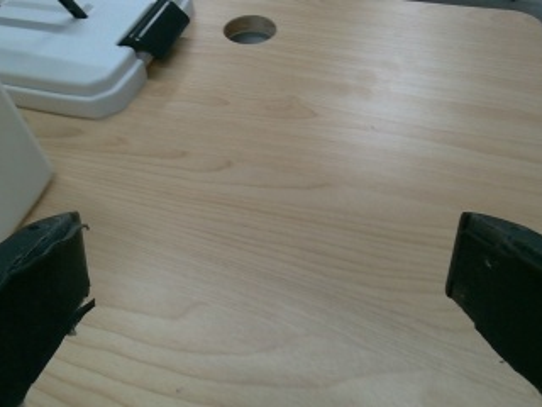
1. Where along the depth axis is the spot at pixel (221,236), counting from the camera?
approximately 21.3 centimetres
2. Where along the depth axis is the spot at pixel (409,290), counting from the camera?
approximately 19.7 centimetres
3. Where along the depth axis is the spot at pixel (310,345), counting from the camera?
approximately 17.9 centimetres
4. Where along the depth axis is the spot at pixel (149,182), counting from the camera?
approximately 23.5 centimetres
